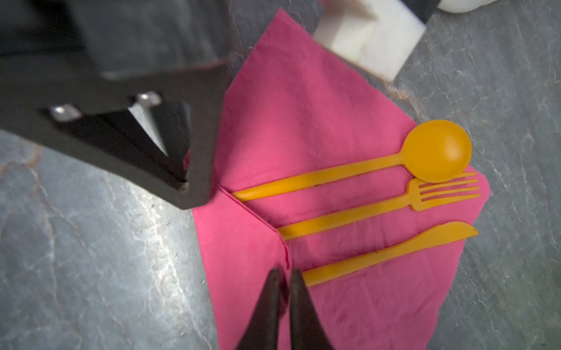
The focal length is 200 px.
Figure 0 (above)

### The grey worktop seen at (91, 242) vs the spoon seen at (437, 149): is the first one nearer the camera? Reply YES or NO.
YES

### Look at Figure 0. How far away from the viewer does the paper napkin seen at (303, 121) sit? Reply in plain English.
It's about 12.8 cm away.

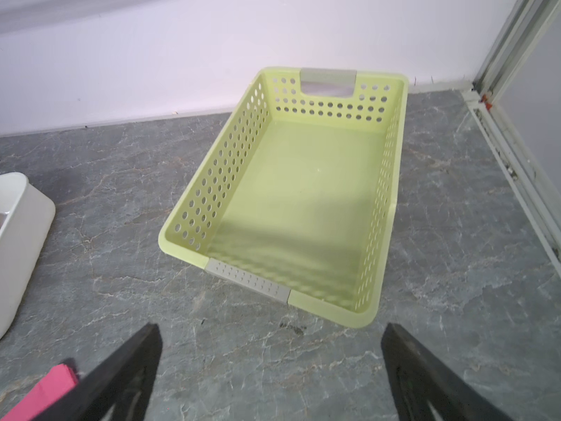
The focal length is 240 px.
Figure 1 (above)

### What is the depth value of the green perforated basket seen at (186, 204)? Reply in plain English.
Roughly 25.5 cm from the viewpoint.

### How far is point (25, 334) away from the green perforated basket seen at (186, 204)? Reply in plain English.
I'd say 27.1 cm.

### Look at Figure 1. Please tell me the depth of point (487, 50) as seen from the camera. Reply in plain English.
Its depth is about 38.9 cm.

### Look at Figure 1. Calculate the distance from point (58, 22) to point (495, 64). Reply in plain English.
It's about 72.2 cm.

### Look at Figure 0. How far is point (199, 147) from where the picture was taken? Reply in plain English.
About 7.7 cm from the camera.

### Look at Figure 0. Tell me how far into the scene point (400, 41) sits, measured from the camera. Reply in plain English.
Its depth is about 7.1 cm.

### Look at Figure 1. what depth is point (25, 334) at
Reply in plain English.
Somewhere near 29.1 cm.

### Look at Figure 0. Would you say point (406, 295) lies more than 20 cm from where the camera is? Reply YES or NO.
NO

